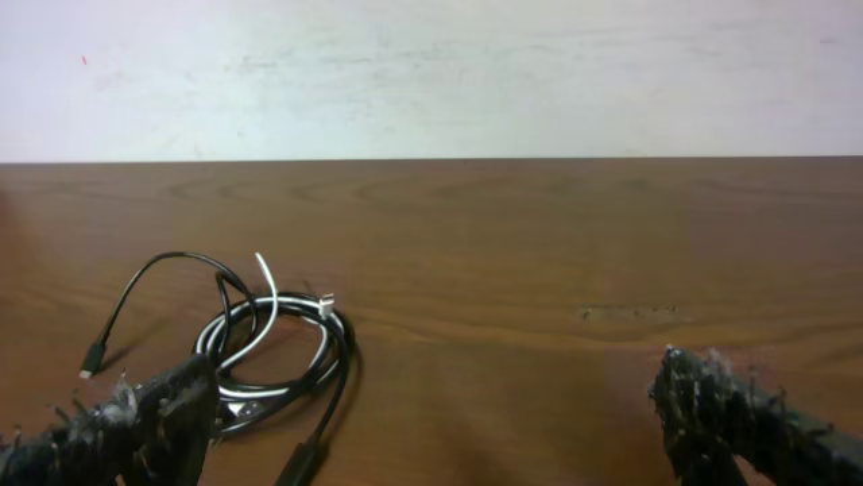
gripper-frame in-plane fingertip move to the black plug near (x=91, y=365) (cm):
left by 26.0, down by 15.4
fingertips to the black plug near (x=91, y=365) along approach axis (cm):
19.0
